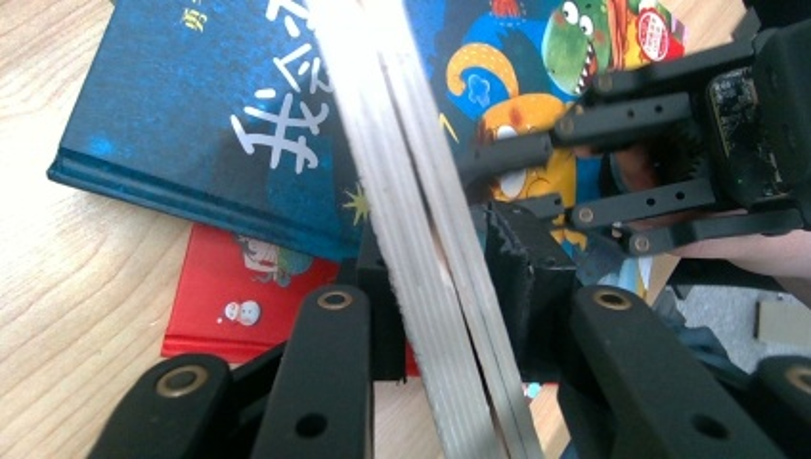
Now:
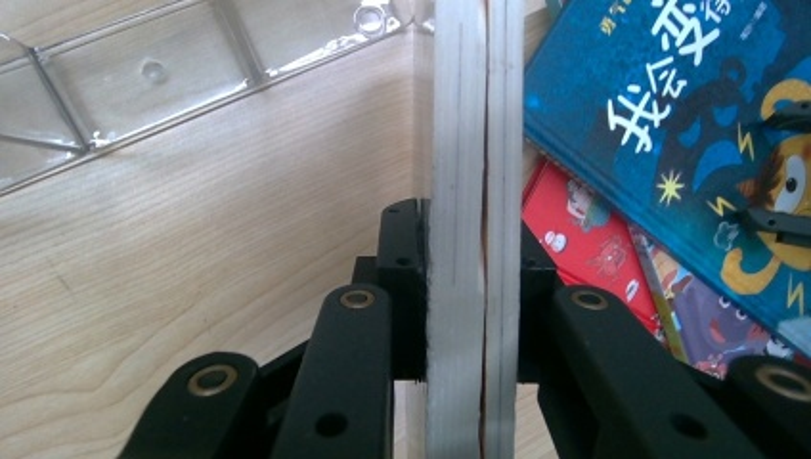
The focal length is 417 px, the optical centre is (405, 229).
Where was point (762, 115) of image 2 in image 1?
[451, 90]
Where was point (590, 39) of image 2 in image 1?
[171, 41]
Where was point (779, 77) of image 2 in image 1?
[455, 44]
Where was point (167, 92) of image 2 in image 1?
out of view
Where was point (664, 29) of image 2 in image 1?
[285, 11]
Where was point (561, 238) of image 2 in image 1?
[250, 305]
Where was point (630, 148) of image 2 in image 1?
[286, 170]
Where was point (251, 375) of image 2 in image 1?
on the gripper
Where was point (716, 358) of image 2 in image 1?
hidden
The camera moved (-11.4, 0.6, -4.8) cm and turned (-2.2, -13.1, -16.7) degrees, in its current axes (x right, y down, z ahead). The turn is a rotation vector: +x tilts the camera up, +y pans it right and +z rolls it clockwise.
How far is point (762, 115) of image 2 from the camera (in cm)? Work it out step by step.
In image 1: (451, 90)
Lens distortion: small
With the camera's turn undone = (451, 90) rotated by (2.2, 13.1, 16.7) degrees = (597, 98)
Parallax in x = 597 - 762 = -165 px
Pixels from centre = 597 - 405 = 192 px
Depth = (focal length × move right - pixels from centre × move ahead) / parallax = (417 × (-11.4) - 192 × (-4.8)) / (-165) = (-4753.8 - (-921.6)) / (-165) = -3832.2 / (-165) = 23.2 cm
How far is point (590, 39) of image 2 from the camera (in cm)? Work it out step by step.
In image 1: (171, 41)
Lens distortion: small
With the camera's turn undone = (171, 41) rotated by (2.2, 13.1, 16.7) degrees = (339, -6)
Parallax in x = 339 - 590 = -251 px
Pixels from centre = 339 - 405 = -66 px
Depth = (focal length × move right - pixels from centre × move ahead) / parallax = (417 × (-11.4) - (-66) × (-4.8)) / (-251) = (-4753.8 - 316.8) / (-251) = -5070.6 / (-251) = 20.2 cm
